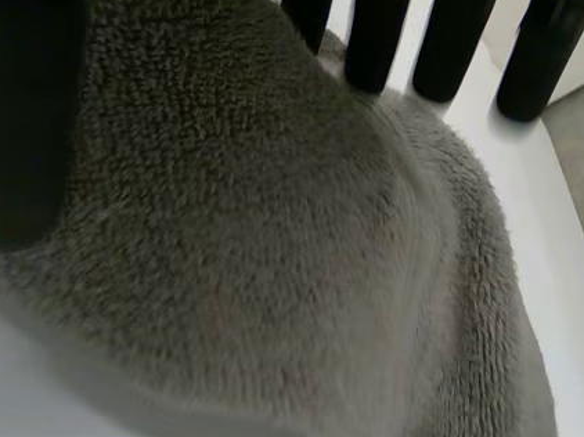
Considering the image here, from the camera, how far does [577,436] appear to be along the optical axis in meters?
0.48

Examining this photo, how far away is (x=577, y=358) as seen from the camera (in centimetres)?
54.1

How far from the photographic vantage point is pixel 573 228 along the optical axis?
685 mm

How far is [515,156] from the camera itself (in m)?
0.68

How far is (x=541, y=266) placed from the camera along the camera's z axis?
1.920 feet

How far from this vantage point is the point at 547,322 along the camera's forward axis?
1.775 ft

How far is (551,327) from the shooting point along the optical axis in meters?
0.54

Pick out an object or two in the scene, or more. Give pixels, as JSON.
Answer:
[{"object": "towel", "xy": [281, 245]}]
